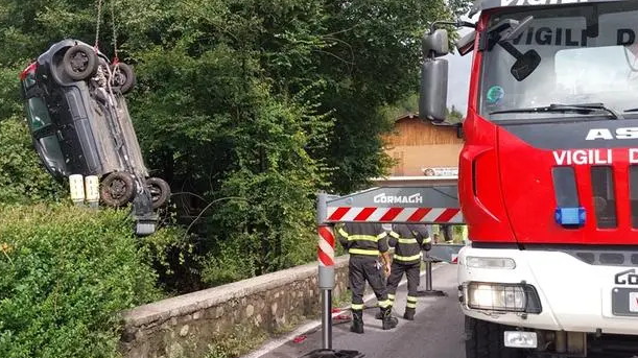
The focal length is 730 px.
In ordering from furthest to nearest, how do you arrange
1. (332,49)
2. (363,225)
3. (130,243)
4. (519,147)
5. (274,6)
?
(332,49) → (274,6) → (363,225) → (130,243) → (519,147)

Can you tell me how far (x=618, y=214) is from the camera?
15.3ft

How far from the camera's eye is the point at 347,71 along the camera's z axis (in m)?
16.4

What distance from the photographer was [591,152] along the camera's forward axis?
4688 millimetres

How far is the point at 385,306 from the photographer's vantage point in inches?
374

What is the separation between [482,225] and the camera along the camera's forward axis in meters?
5.04

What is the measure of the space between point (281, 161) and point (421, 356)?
6.06 metres

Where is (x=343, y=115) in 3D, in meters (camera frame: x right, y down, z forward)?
(0.57, -1.53, 17.53)

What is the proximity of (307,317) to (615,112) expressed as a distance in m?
6.52

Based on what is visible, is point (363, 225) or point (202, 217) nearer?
point (363, 225)

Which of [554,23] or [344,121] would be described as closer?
[554,23]

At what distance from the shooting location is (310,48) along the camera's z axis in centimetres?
1359

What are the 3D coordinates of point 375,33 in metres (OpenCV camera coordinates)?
(1.17, -3.02, 15.20)

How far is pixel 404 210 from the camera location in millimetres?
6807

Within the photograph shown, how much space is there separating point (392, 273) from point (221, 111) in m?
4.71

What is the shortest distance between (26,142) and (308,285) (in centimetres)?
683

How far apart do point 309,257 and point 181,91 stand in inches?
151

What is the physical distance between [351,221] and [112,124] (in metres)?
4.43

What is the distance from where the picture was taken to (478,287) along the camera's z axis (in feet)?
16.4

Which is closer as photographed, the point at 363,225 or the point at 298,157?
the point at 363,225

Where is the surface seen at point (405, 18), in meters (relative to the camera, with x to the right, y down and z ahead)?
(1.78, -3.32, 15.10)

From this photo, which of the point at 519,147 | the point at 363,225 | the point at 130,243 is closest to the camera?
the point at 519,147

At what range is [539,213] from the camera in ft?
15.8
